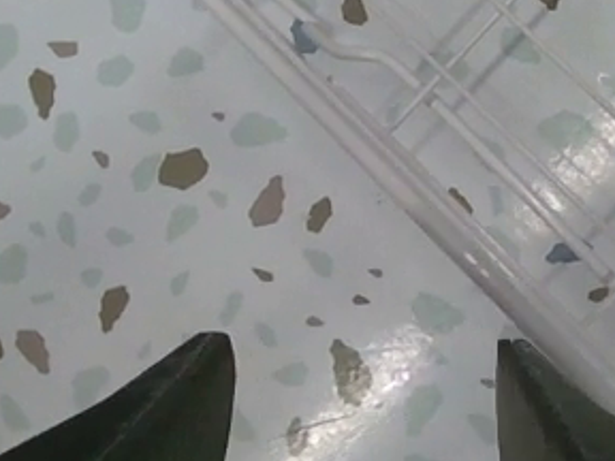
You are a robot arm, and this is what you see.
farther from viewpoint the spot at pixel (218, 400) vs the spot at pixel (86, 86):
The spot at pixel (86, 86).
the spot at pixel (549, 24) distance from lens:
29 centimetres.
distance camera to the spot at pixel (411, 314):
30 centimetres.
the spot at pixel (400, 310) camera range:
30 centimetres.
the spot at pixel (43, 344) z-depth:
35 centimetres.
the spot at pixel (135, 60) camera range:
34 centimetres.
